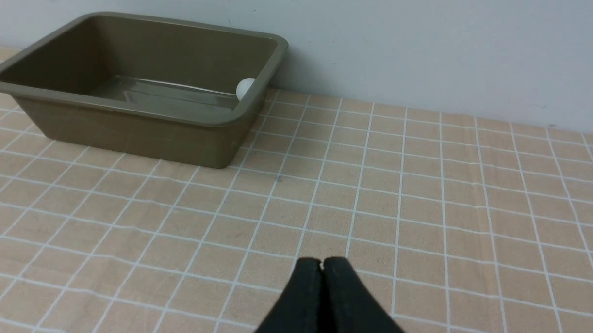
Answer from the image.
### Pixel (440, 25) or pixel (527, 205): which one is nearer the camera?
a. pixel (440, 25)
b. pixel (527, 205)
b

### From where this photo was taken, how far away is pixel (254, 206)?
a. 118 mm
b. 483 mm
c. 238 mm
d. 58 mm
b

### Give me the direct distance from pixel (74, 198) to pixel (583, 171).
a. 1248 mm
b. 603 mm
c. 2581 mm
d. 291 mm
b

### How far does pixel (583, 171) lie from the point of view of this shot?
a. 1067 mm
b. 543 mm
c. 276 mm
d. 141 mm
b

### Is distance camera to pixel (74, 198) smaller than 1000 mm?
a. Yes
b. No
a

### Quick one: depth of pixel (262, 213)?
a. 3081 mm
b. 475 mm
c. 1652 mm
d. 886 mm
b

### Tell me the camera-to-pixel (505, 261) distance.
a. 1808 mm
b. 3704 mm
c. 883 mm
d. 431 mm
d

